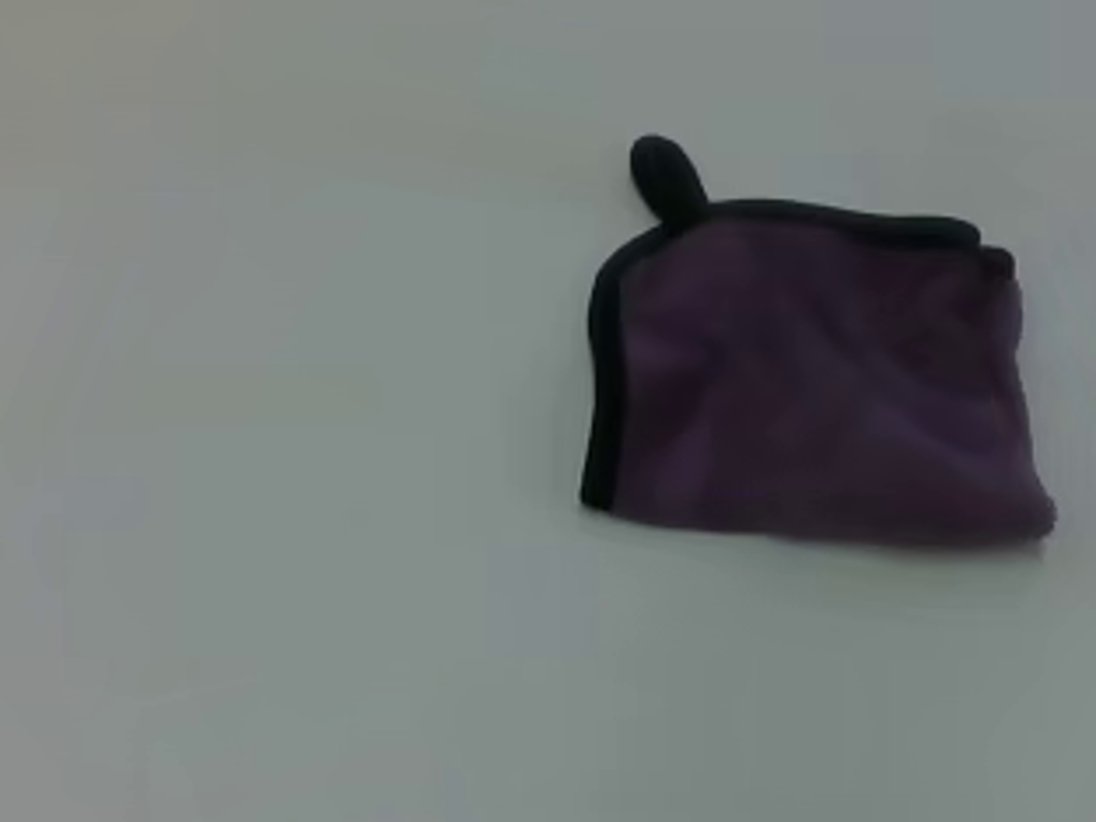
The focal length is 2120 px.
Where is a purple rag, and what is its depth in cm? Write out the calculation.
Location: (803, 365)
Opposite edges: (589, 326), (1015, 362)
Span in pixels = sqrt((1015 - 589)**2 + (362 - 326)**2) = 428 px
Real span ~ 12.0 cm
Depth = focal length * real span / span in pixels = 2120 * 12.0 / 428 = 59.4 cm
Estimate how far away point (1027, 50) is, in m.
0.687
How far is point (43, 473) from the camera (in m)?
0.573
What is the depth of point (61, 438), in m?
0.580
